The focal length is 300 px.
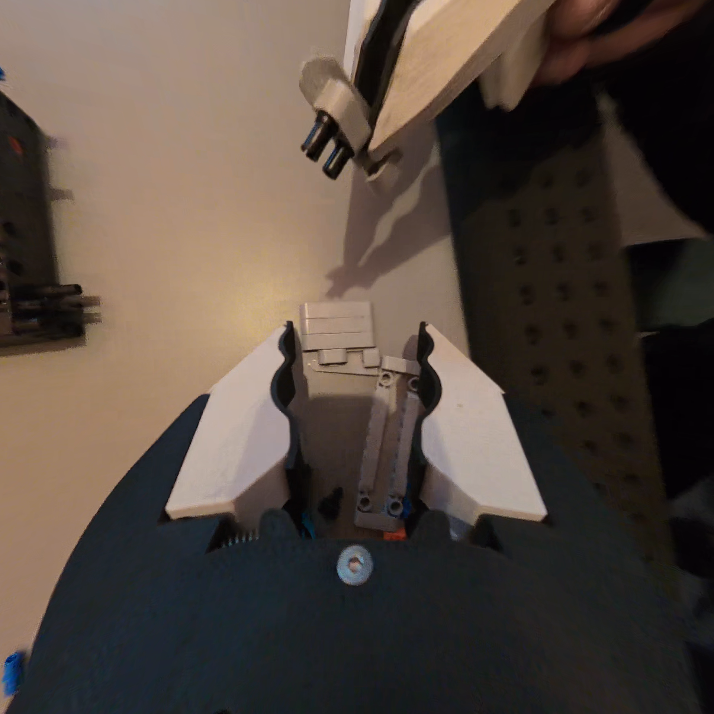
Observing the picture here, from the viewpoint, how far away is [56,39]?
5.74 inches

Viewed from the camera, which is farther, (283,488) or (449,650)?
(283,488)

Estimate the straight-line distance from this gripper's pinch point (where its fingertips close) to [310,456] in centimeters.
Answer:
7.2

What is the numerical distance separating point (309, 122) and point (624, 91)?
189 millimetres

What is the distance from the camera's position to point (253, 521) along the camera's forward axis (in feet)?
0.219

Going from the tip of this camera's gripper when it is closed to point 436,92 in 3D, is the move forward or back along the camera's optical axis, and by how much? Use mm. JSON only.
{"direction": "back", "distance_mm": 75}

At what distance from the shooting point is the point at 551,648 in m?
0.041

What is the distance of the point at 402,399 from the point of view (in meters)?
0.167

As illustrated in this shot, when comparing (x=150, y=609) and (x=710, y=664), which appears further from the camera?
(x=710, y=664)

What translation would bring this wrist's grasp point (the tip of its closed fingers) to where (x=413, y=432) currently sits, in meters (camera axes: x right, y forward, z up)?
(0.031, 0.010, -0.056)

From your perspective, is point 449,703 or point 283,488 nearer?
point 449,703

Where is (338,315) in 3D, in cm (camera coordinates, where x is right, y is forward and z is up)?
(-1.0, 16.0, 2.2)

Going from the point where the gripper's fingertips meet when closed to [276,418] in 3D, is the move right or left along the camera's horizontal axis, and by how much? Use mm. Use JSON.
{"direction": "left", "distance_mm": 22}

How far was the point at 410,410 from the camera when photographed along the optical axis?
0.533 ft

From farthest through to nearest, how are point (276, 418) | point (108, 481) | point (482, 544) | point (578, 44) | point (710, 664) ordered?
point (710, 664)
point (108, 481)
point (578, 44)
point (276, 418)
point (482, 544)

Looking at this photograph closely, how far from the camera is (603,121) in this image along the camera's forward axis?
17.5cm

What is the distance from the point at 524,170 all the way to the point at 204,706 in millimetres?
223

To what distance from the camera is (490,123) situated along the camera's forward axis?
163mm

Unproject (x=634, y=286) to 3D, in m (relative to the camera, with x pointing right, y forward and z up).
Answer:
(0.275, 0.296, 0.070)

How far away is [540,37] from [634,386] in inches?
6.69

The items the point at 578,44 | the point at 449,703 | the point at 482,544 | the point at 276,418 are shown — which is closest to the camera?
the point at 449,703

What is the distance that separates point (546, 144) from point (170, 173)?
7.98 inches

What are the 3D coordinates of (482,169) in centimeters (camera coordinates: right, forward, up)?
(6.8, 16.2, 10.2)

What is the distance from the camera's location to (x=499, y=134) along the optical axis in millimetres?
164

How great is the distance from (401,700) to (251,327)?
14.5cm

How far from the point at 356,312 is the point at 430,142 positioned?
113mm

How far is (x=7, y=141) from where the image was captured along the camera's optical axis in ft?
0.409
